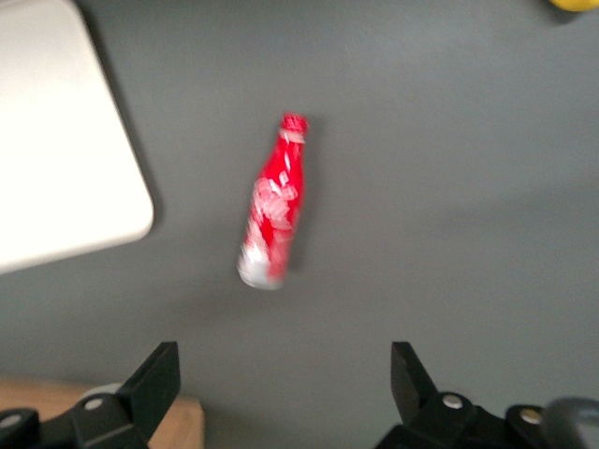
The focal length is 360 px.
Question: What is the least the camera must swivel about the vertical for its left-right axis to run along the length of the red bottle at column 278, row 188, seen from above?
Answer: 76°

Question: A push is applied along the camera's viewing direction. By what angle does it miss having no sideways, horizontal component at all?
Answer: 17°

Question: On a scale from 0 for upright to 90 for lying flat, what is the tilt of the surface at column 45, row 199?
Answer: 90°

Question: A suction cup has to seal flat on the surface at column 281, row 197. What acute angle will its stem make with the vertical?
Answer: 7°

